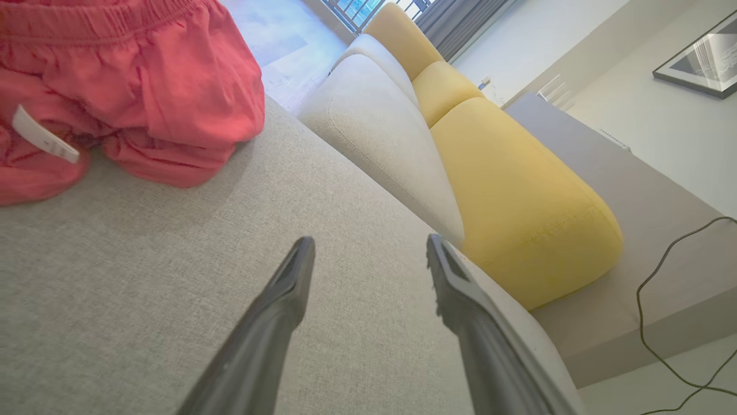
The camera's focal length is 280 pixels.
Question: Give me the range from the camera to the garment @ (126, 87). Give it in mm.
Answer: Roughly 147 mm.

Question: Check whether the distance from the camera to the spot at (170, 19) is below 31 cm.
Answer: yes

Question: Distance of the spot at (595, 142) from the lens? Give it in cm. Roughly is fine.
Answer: Depth: 116 cm.

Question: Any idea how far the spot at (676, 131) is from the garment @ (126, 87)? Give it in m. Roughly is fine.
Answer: ~1.80 m

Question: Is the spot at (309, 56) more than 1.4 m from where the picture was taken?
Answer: yes

